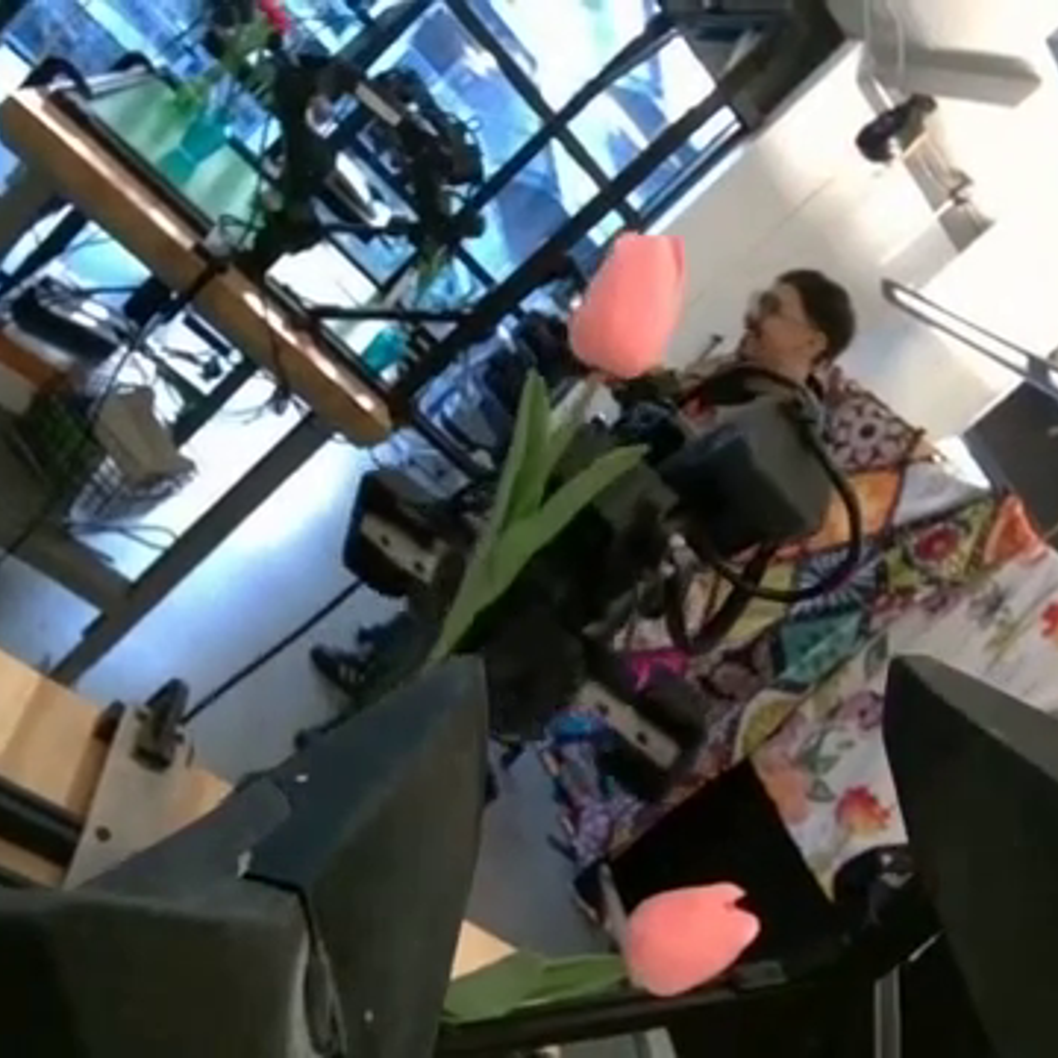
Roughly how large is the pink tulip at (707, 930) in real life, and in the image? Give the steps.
True span ≈ 4.8 cm
Edge pixels: (627, 957), (755, 914)
Apparent span = √((755 − 627)² + (957 − 914)²) = 135 px
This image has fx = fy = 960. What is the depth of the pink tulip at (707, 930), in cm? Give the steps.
Depth = focal length × true span ÷ apparent span = 960 × 4.8 ÷ 135 = 34.1 cm
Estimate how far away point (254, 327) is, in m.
1.568
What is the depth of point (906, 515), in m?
2.958
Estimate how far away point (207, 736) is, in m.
2.101
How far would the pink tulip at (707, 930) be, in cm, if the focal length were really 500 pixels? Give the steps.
Depth = focal length × true span ÷ apparent span = 500 × 4.8 ÷ 135 = 17.8 cm
